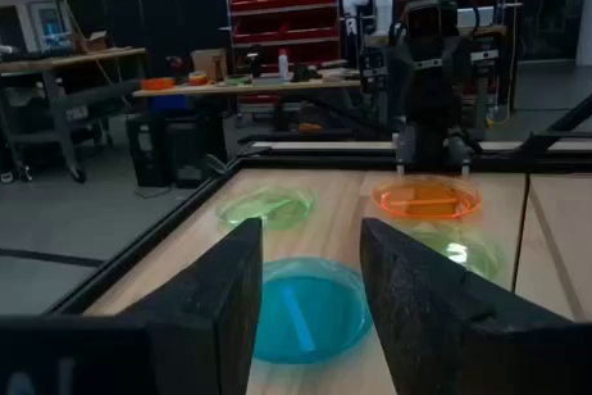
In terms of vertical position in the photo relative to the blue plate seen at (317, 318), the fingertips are further up.
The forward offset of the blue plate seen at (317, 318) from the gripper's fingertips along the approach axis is 23.0cm.
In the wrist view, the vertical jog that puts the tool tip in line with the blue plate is 21.7cm down.
